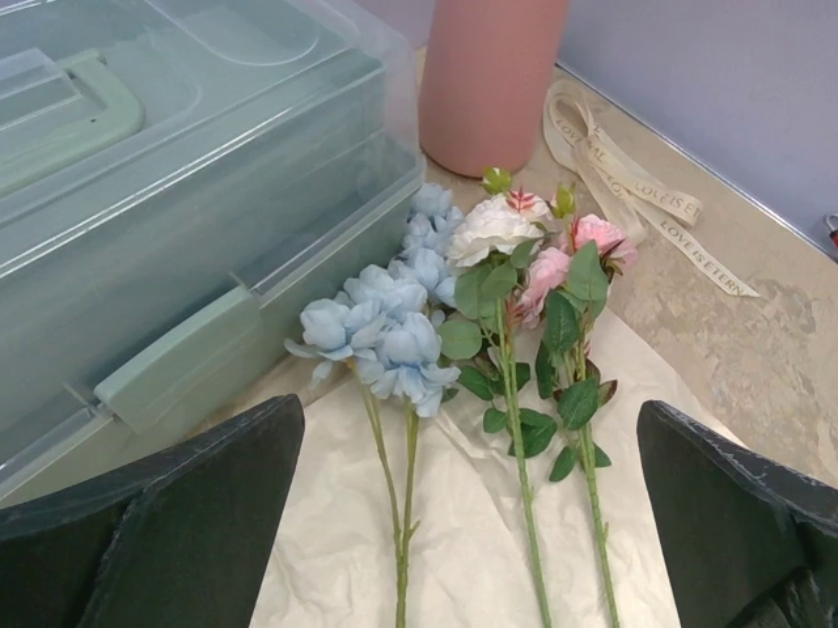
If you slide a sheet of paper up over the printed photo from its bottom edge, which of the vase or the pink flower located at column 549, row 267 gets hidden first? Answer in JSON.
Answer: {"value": "the pink flower"}
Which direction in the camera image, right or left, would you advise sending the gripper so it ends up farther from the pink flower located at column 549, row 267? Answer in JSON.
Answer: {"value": "left"}
